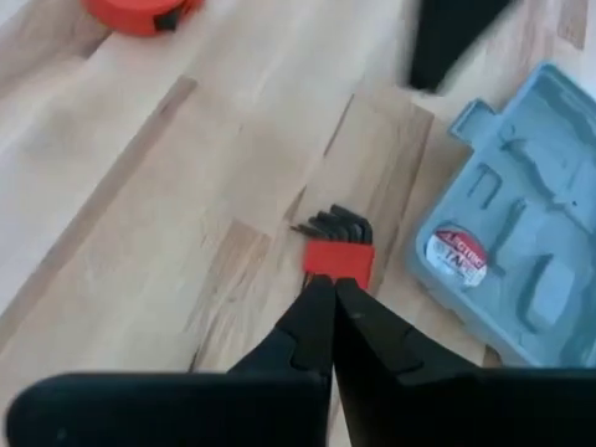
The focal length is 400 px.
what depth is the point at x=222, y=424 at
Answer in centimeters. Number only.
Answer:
3.5
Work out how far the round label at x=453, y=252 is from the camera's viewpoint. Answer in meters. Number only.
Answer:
0.220
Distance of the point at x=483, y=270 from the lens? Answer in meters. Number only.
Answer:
0.221
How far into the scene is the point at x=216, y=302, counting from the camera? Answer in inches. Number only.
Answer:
7.5
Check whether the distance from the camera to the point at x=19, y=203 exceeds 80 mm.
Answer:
yes
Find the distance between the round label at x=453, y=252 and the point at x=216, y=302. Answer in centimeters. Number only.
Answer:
12.9
